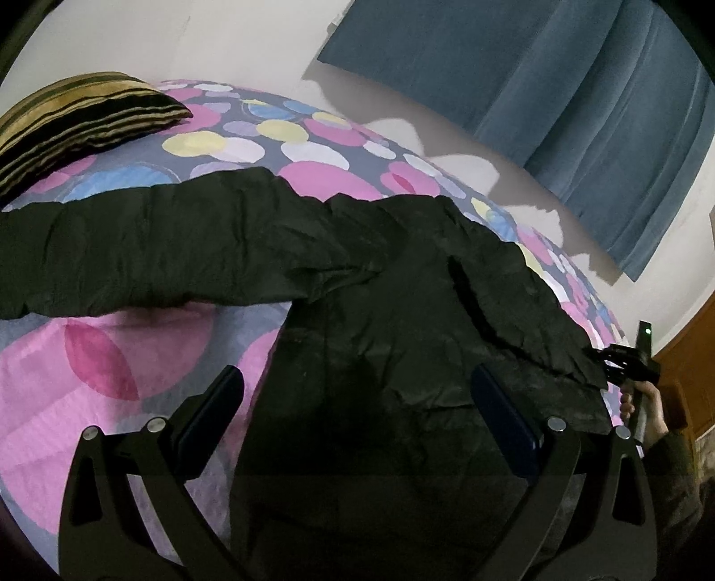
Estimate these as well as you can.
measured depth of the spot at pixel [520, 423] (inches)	2.7
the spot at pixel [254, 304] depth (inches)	7.1
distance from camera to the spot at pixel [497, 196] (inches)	31.7
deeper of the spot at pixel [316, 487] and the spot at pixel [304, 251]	spot at pixel [304, 251]
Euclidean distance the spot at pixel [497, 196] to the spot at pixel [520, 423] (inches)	36.2
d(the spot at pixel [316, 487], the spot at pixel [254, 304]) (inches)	4.8
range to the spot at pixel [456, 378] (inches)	7.5
